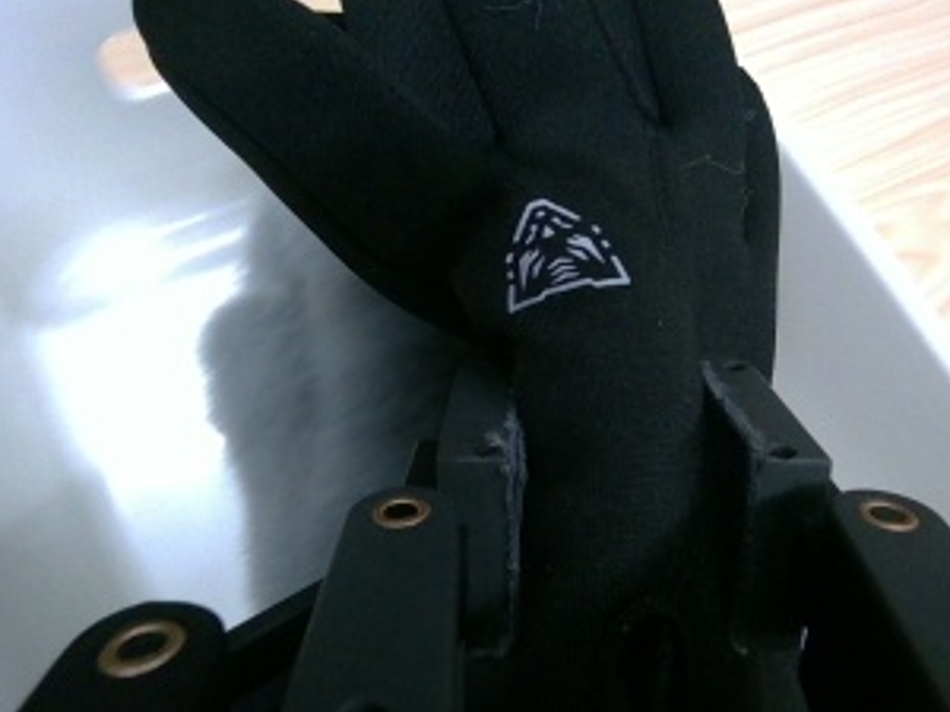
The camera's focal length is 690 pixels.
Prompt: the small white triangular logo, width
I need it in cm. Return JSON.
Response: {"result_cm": 1.4}

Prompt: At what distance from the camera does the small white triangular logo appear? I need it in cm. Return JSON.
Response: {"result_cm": 9.2}

